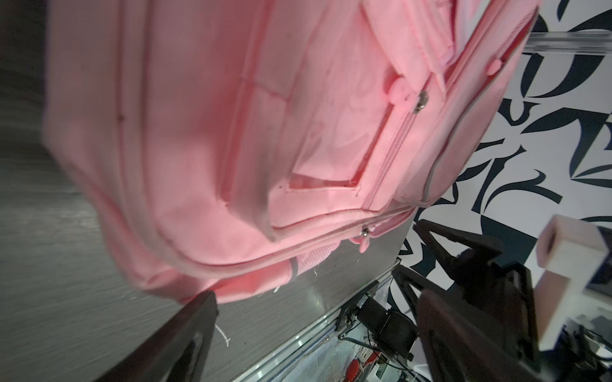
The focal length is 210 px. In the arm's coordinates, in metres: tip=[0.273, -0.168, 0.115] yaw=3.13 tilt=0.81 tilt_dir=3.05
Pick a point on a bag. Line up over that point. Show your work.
Bag: pixel (362, 121)
Where the gripper would land: (266, 262)
Error right in the image ≈ 0.066 m
Error up in the image ≈ 0.060 m
Image right, in the arm's axes = (cos(yaw), sin(yaw)) = (cos(3.13), sin(3.13)) = (-1.000, 0.012)
Image up, in the arm's axes = (-sin(yaw), cos(yaw)) = (-0.012, -1.000)
Move = error right × image right + error up × image up = 0.066 × (-1.000, 0.012) + 0.060 × (-0.012, -1.000) = (-0.067, -0.059) m
New position = tip + move = (0.273, -0.168) + (-0.067, -0.059) = (0.206, -0.227) m
Distance to move = √((-0.067)² + (-0.059)²) = 0.089 m
Lined up to begin with (within 0.02 m)? 0.089 ≥ 0.02, so no
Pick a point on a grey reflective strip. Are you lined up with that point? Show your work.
Grey reflective strip: pixel (294, 271)
Where the gripper would land: (266, 262)
Error right in the image ≈ 0.031 m
Error up in the image ≈ -0.047 m
Image right, in the arm's axes = (cos(yaw), sin(yaw)) = (cos(3.13), sin(3.13)) = (-1.000, 0.012)
Image up, in the arm's axes = (-sin(yaw), cos(yaw)) = (-0.012, -1.000)
Move = error right × image right + error up × image up = 0.031 × (-1.000, 0.012) + (-0.047) × (-0.012, -1.000) = (-0.030, 0.047) m
New position = tip + move = (0.273, -0.168) + (-0.030, 0.047) = (0.243, -0.121) m
Distance to move = √((-0.030)² + 0.047²) = 0.056 m
Lined up (within 0.02 m)? 0.056 ≥ 0.02, so no
